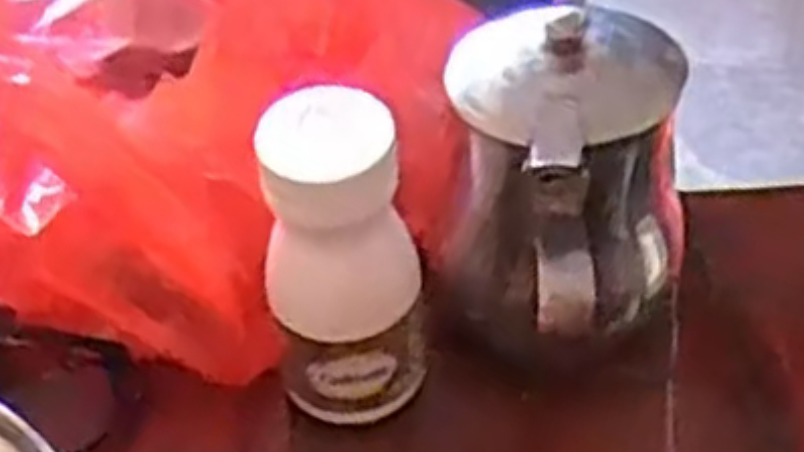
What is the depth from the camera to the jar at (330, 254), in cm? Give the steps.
Opposite edges: (328, 84), (354, 426)
Actual span parallel to the image plane ~ 10.8 cm
Apparent span = sqrt((354 - 328)**2 + (426 - 84)**2) = 343 px
Focal length ~ 1310 px
Depth = focal length * actual span / apparent span = 1310 * 10.8 / 343 = 41.2 cm
